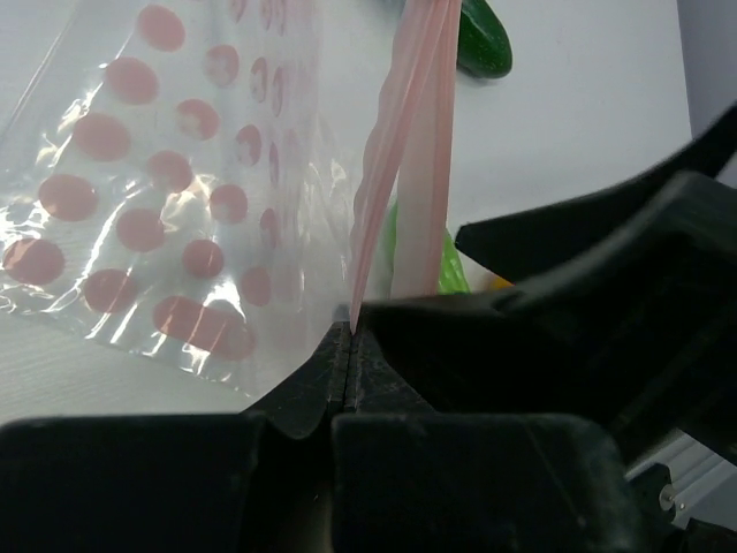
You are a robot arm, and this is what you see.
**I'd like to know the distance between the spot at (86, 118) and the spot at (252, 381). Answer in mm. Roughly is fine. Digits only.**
189

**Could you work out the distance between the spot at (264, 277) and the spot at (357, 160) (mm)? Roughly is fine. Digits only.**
112

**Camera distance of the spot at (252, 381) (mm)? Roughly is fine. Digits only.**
305

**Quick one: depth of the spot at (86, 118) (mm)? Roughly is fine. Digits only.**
259

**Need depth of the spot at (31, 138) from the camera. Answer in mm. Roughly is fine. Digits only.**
248

